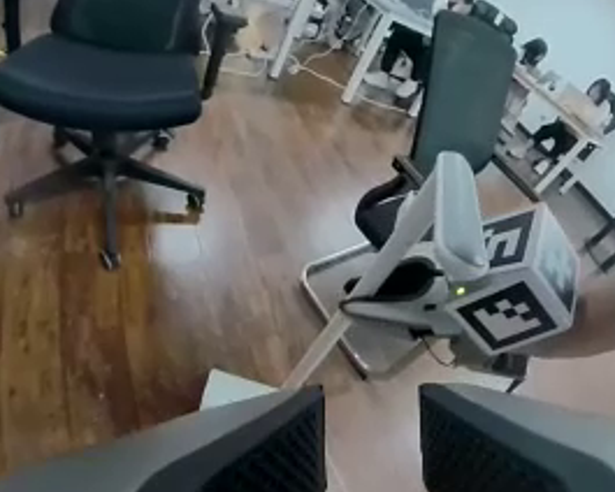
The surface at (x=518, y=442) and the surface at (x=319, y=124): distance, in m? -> Around 2.116 metres.
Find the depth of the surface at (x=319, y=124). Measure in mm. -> Around 2031 millimetres.
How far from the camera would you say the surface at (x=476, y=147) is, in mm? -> Around 941 millimetres.
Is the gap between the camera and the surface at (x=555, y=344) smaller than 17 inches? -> Yes.
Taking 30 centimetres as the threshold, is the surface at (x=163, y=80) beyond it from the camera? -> Yes.
